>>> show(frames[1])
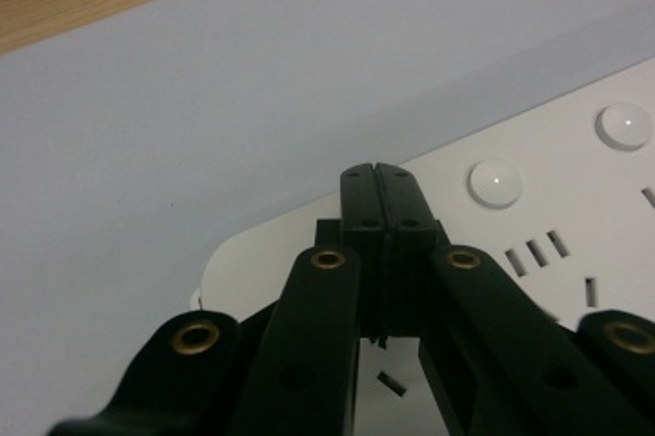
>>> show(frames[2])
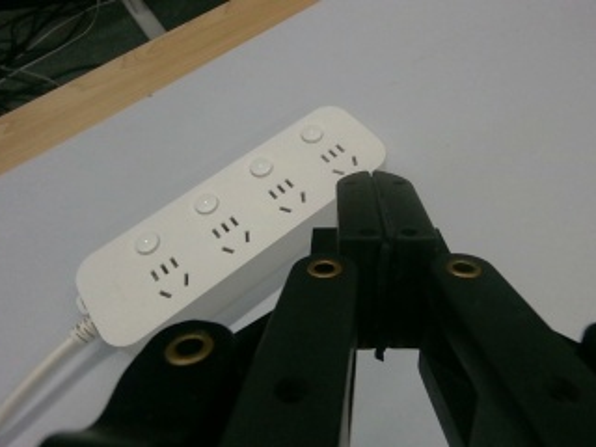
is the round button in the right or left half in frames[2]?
left
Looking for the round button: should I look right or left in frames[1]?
right
